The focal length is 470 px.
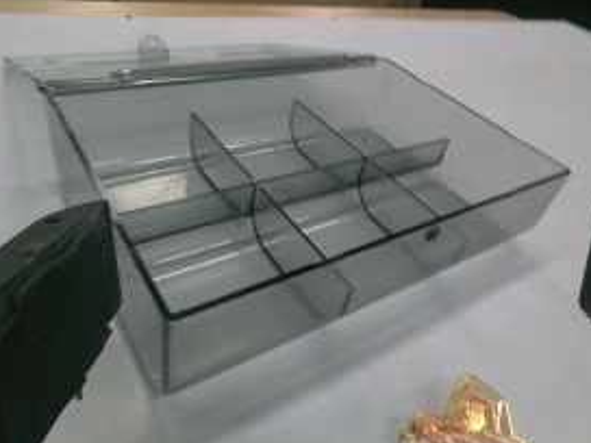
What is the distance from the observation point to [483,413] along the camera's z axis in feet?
0.47

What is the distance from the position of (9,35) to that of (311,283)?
0.30m

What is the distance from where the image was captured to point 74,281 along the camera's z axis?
74mm

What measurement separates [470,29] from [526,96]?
207 mm

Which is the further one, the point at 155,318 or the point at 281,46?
the point at 281,46

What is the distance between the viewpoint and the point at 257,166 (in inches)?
9.27

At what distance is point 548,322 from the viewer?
0.629 ft

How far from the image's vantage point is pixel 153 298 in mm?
110

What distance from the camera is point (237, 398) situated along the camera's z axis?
14.3 centimetres

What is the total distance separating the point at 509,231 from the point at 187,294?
140mm

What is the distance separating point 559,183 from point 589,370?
0.250 feet

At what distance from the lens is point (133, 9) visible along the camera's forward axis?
0.46 metres

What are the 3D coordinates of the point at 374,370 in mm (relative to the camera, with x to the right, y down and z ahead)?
(27, 50, 159)

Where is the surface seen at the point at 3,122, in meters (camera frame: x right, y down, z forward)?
(-0.145, -0.049, 0.232)

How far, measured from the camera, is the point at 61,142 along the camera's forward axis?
0.550 feet

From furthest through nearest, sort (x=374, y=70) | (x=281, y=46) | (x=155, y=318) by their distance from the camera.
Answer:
(x=281, y=46)
(x=374, y=70)
(x=155, y=318)

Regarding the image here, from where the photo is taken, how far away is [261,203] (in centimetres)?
19.2

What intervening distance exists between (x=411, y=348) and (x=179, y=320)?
0.309ft

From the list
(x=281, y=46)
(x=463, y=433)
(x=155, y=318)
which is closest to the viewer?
(x=155, y=318)

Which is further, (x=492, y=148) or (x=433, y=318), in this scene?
(x=492, y=148)

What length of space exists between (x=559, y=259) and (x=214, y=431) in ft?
0.59

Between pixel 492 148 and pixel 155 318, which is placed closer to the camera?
pixel 155 318

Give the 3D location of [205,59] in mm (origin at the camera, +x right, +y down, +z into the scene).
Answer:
(-64, -116, 332)
